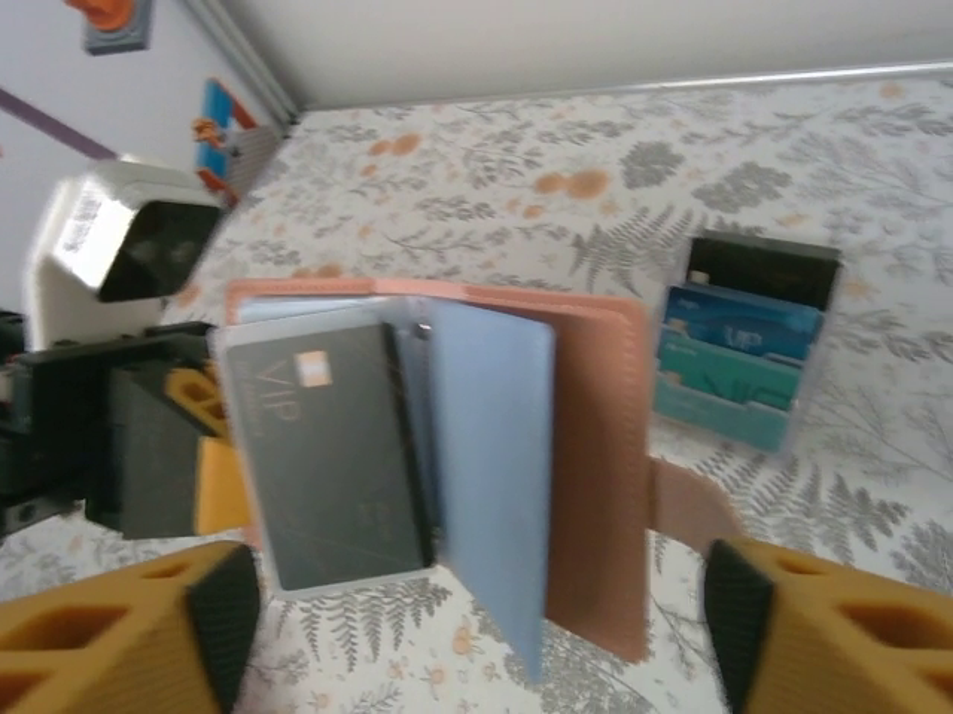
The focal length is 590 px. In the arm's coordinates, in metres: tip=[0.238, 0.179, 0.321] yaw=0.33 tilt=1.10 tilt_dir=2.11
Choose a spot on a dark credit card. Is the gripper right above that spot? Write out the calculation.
Dark credit card: at (328, 446)
Where the gripper would land: (608, 649)
Error right in the picture ~ -0.072 m
Error up in the picture ~ 0.056 m
Picture right, in the arm's axes = (cos(yaw), sin(yaw)) = (cos(0.33), sin(0.33)) = (0.946, 0.324)
Picture up, in the arm's axes = (-sin(yaw), cos(yaw)) = (-0.324, 0.946)
Move = error right * picture right + error up * picture up = -0.072 * (0.946, 0.324) + 0.056 * (-0.324, 0.946) = (-0.086, 0.030) m
Target = tip + move = (0.238, 0.179) + (-0.086, 0.030) = (0.152, 0.209) m
Length of the move = sqrt((-0.086)**2 + 0.030**2) = 0.091 m
Lined up (within 0.02 m)? 0.091 >= 0.02, so no
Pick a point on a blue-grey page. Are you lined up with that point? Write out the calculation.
Blue-grey page: at (484, 446)
Where the gripper would land: (608, 649)
Error right in the picture ~ -0.020 m
Error up in the picture ~ 0.048 m
Picture right, in the arm's axes = (cos(yaw), sin(yaw)) = (cos(0.33), sin(0.33)) = (0.946, 0.324)
Picture up, in the arm's axes = (-sin(yaw), cos(yaw)) = (-0.324, 0.946)
Move = error right * picture right + error up * picture up = -0.020 * (0.946, 0.324) + 0.048 * (-0.324, 0.946) = (-0.034, 0.039) m
Target = tip + move = (0.238, 0.179) + (-0.034, 0.039) = (0.204, 0.218) m
Length of the move = sqrt((-0.034)**2 + 0.039**2) = 0.052 m
Lined up (within 0.02 m)? 0.052 >= 0.02, so no
